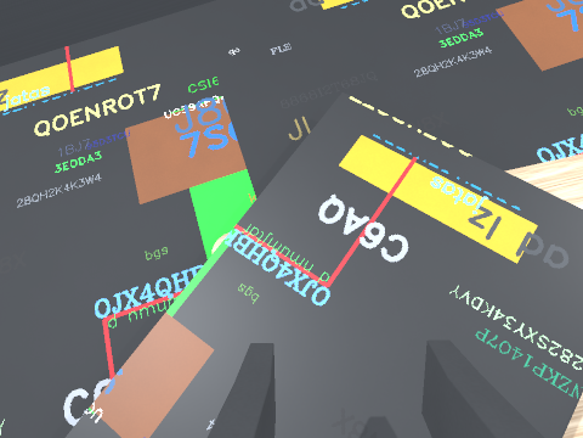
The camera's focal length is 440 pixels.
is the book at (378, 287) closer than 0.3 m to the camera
Yes
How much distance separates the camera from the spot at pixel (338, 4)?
26.7 cm
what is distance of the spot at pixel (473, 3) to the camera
25.6 cm
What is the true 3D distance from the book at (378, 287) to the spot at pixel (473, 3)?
18.6 cm
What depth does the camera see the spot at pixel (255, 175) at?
22.3 cm
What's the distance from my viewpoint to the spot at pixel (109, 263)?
21.2 cm
